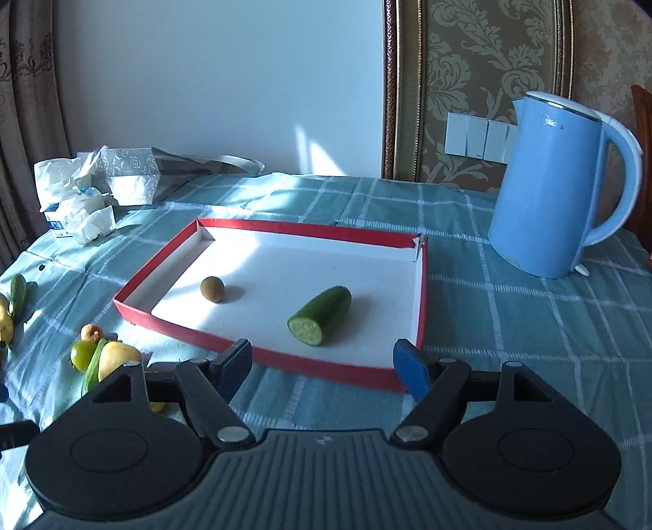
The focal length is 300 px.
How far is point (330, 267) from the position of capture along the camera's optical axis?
13.98 inches

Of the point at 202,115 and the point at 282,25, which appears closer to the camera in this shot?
the point at 282,25

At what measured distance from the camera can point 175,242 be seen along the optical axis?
37.1 centimetres

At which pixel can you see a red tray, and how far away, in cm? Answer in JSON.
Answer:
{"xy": [261, 359], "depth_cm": 24.5}

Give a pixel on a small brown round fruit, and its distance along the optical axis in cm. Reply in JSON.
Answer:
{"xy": [212, 289], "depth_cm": 30.4}

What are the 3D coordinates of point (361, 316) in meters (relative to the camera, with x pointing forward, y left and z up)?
(0.295, -0.037, -0.044)

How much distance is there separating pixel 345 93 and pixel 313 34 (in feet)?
0.541

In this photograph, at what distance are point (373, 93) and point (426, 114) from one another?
0.138 metres

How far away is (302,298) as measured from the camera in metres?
0.318

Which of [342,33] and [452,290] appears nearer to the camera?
[452,290]

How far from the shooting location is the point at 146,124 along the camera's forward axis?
762 millimetres

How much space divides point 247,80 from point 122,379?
0.764 m

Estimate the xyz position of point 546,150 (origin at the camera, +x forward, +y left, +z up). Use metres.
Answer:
(0.269, -0.265, 0.143)

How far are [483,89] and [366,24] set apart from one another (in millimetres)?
279

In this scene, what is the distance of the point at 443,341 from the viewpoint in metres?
0.268

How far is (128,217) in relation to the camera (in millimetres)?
506

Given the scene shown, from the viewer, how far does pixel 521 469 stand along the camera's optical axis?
0.039 m

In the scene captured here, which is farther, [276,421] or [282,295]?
[282,295]

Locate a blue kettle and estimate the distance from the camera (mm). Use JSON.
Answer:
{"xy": [558, 188], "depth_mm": 275}

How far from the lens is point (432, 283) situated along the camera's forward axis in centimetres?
33.0
